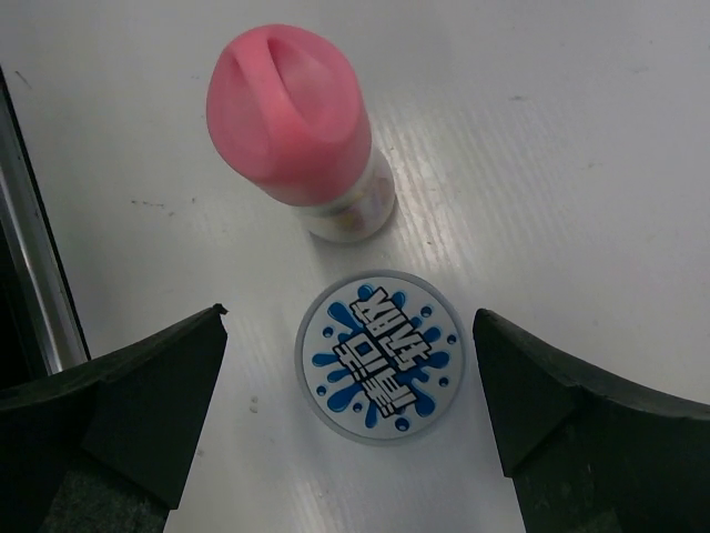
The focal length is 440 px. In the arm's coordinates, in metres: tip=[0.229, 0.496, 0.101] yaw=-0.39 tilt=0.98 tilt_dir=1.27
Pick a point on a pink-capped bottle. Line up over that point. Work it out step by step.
Pink-capped bottle: pixel (286, 116)
Going straight down, the gripper lands at: (352, 318)
Gap right in the image ≈ -0.005 m
Gap up in the image ≈ 0.048 m
Image right, in the arm's axes = (cos(yaw), sin(yaw)) = (cos(-0.39), sin(-0.39)) = (0.925, -0.380)
Image up, in the arm's axes = (-sin(yaw), cos(yaw)) = (0.380, 0.925)
Move = gap right · image right + gap up · image up = -0.005 · (0.925, -0.380) + 0.048 · (0.380, 0.925) = (0.014, 0.046) m
Goal = tip + move = (0.229, 0.496) + (0.014, 0.046) = (0.243, 0.542) m
Distance to move = √(0.014² + 0.046²) = 0.048 m
Already lined up (within 0.02 m)? 0.048 ≥ 0.02, so no
